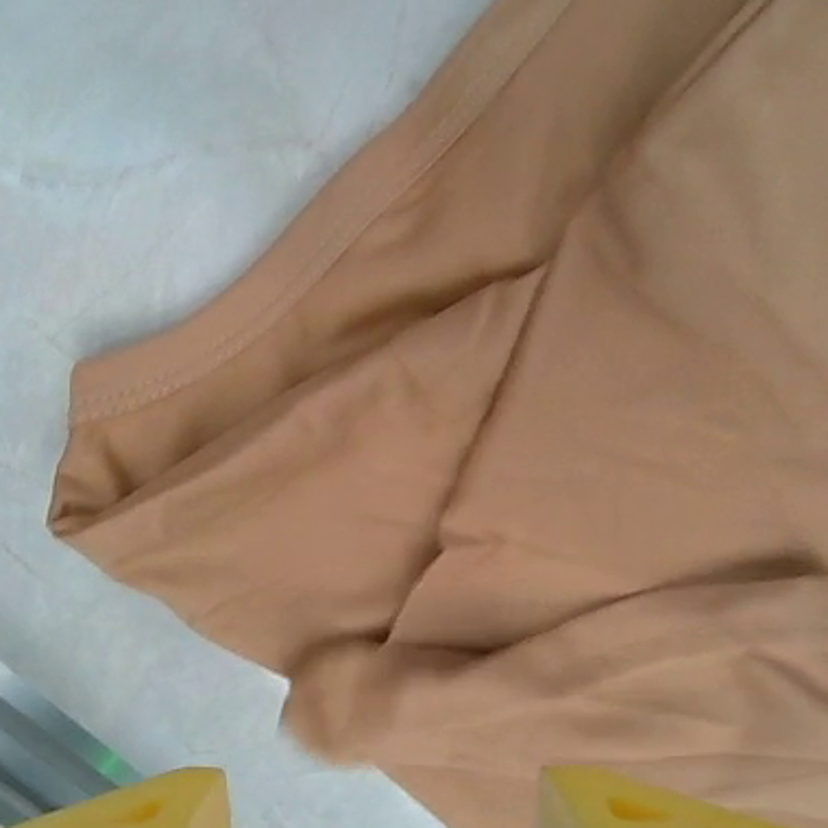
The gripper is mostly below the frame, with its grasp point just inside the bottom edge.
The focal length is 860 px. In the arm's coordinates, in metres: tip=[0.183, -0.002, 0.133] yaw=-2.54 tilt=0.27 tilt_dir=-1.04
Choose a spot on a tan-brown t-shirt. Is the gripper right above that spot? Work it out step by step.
Tan-brown t-shirt: pixel (632, 432)
Where the gripper would land: (368, 542)
Error right in the picture: about 0.063 m
Error up in the picture: about 0.027 m
Picture right, in the arm's axes = (cos(yaw), sin(yaw)) = (cos(-2.54), sin(-2.54)) = (-0.824, -0.566)
Picture up, in the arm's axes = (-sin(yaw), cos(yaw)) = (0.566, -0.824)
Move = error right * picture right + error up * picture up = 0.063 * (-0.824, -0.566) + 0.027 * (0.566, -0.824) = (-0.037, -0.058) m
Goal = tip + move = (0.183, -0.002) + (-0.037, -0.058) = (0.146, -0.060) m
Distance to move = sqrt((-0.037)^2 + (-0.058)^2) = 0.069 m
Lined up (within 0.02 m)? 0.069 >= 0.02, so no
